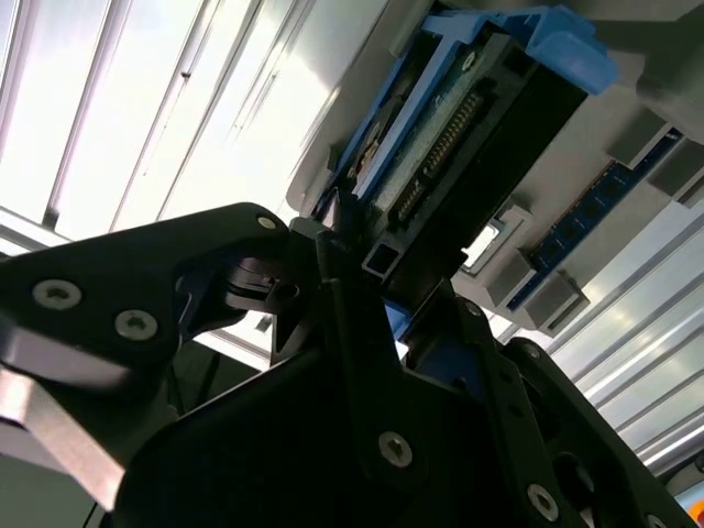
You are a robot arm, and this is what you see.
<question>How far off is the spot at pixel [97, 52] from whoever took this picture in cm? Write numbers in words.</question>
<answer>twenty-four centimetres</answer>
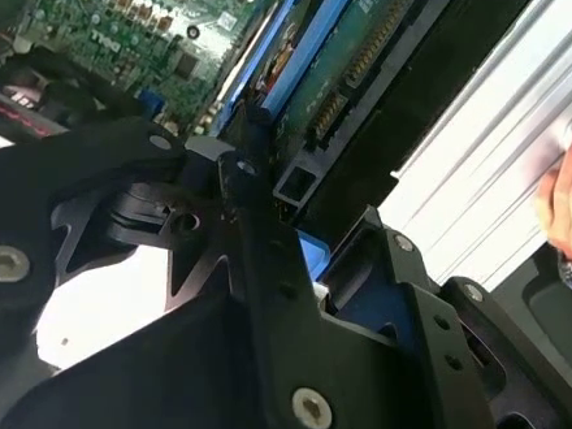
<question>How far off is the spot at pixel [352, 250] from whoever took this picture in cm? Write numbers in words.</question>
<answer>thirteen centimetres</answer>
